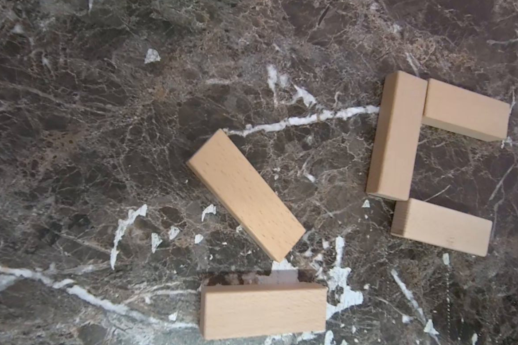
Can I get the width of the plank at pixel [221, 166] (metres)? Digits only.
0.031

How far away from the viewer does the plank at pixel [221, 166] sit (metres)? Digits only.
0.193

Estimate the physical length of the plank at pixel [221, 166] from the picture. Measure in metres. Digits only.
0.089

